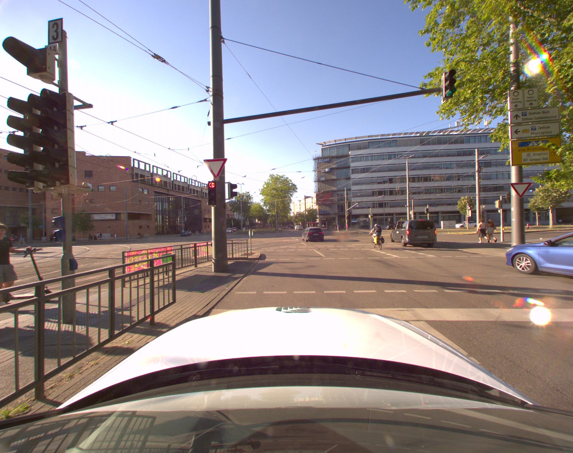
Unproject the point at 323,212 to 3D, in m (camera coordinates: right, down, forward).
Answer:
(9.88, -3.84, 64.24)

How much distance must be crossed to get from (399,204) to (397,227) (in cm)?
4659

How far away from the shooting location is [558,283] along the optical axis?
5466 mm

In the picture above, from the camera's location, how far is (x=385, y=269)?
296 inches

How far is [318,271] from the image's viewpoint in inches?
289

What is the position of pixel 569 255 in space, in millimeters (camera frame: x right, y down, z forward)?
(7237, 777, 5571)

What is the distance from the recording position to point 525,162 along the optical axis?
10.0 meters

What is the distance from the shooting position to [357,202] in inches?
2353

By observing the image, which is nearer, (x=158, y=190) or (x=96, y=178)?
(x=96, y=178)

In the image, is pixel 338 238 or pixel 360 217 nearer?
pixel 338 238

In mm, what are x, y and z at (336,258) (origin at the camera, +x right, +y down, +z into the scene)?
(2140, 1555, 10013)

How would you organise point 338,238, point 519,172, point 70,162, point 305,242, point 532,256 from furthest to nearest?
point 519,172 → point 338,238 → point 305,242 → point 532,256 → point 70,162

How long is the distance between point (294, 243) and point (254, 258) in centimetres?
979

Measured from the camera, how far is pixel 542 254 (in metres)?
6.17

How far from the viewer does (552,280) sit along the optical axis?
5747mm

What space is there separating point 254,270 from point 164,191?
227 feet

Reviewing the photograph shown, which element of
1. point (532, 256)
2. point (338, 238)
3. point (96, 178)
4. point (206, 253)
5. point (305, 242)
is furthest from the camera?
point (96, 178)

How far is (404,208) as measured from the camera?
57.9m

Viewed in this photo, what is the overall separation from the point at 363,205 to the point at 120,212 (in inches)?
2460

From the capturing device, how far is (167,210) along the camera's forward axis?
64.2 meters

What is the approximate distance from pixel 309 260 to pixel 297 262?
2.56ft

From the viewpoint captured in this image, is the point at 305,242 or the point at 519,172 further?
the point at 519,172

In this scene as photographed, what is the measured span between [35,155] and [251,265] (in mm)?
6469
